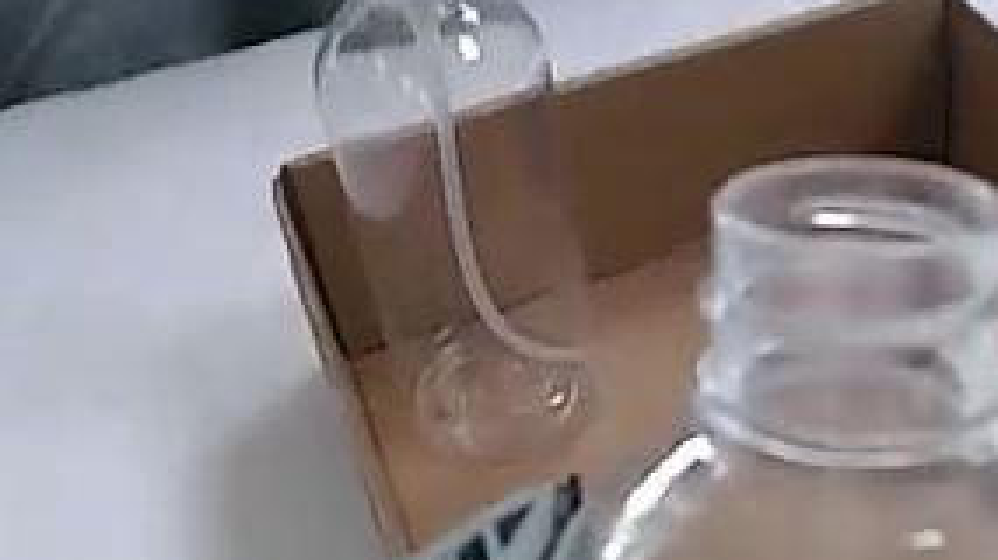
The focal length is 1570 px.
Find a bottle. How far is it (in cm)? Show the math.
Pixel: (435, 89)
Opposite edges: (325, 115), (546, 59)
Apparent size = √((546 − 325)² + (115 − 59)²) = 228 px
Physical size ≈ 4.5 cm
Depth = focal length × physical size / apparent size = 1570 × 4.5 / 228 = 31.0 cm
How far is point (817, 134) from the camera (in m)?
0.40
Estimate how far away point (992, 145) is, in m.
0.40
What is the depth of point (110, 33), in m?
0.52
